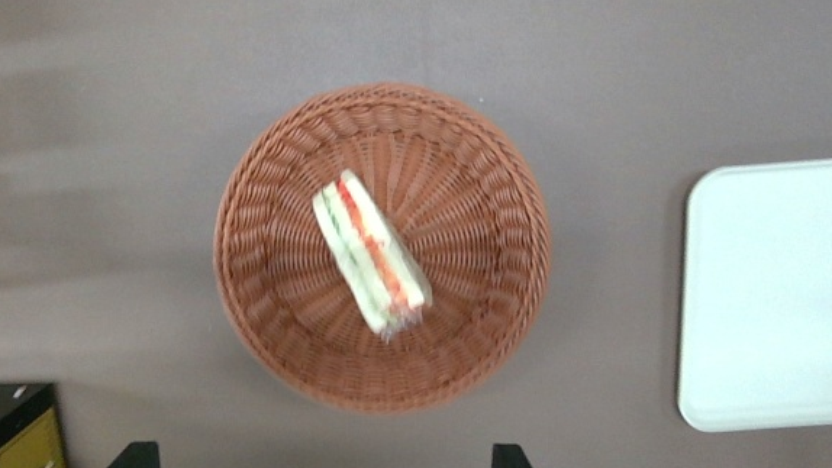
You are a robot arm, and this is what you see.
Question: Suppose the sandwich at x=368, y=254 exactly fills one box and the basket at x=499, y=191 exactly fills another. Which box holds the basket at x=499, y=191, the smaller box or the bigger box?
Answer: the bigger box

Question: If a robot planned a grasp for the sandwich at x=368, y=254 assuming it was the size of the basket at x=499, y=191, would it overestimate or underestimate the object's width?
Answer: overestimate

